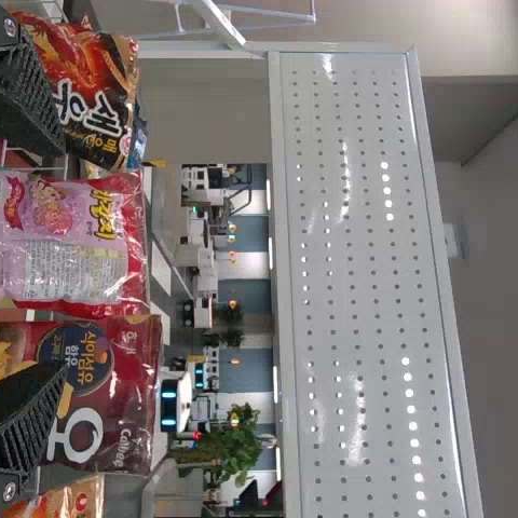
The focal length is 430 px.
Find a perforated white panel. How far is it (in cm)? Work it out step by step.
Pixel: (357, 281)
Edges: (275, 289), (450, 280)
Apparent size = √((450 - 275)² + (289 - 280)²) = 175 px
Physical size ≈ 19.2 cm
Depth = focal length · physical size / apparent size = 430 · 19.2 / 175 = 47.2 cm
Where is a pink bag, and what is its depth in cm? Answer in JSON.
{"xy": [33, 236], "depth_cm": 39.7}
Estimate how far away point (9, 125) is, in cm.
13.4
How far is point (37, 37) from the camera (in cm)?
43.1
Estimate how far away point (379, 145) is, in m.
0.497
